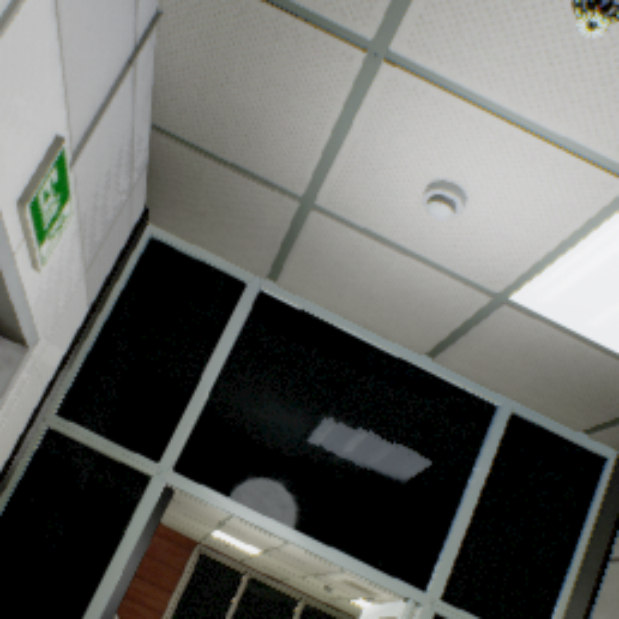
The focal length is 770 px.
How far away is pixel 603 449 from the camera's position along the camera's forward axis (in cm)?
460

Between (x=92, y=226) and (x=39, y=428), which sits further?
(x=39, y=428)

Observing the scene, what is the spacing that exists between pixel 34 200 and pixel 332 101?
1213 millimetres

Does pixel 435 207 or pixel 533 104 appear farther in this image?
pixel 435 207

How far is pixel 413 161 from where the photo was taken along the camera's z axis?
3.19 metres

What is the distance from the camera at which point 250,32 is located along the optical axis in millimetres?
2942

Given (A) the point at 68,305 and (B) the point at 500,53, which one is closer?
(B) the point at 500,53

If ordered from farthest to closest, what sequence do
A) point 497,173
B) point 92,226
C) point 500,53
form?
1. point 92,226
2. point 497,173
3. point 500,53

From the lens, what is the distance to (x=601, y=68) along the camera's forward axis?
100 inches

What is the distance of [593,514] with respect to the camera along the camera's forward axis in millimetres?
4436

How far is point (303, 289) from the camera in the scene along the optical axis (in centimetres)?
441

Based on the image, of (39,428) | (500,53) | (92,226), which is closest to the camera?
(500,53)

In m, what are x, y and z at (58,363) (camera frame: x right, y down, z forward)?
(-1.31, 0.29, 3.85)

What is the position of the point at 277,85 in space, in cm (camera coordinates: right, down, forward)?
(-15, -82, 312)

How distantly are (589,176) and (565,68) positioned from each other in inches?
18.3

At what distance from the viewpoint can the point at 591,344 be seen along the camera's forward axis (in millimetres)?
3812

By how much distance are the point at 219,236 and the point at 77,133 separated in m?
1.62

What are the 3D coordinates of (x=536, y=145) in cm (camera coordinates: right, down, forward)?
(75, -53, 289)

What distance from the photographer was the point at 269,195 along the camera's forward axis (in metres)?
3.76

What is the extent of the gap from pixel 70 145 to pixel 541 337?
7.82 feet

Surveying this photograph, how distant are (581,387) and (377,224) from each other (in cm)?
145

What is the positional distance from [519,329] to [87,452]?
7.44 ft

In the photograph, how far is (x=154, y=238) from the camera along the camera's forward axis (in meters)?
4.46
